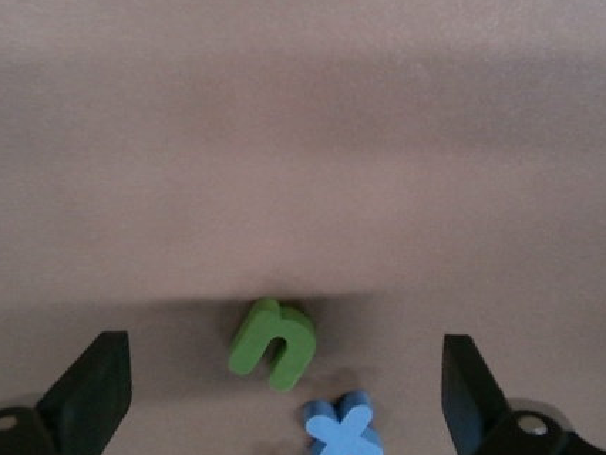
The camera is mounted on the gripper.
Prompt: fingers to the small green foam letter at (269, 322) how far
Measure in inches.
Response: Something like 0.6 inches.

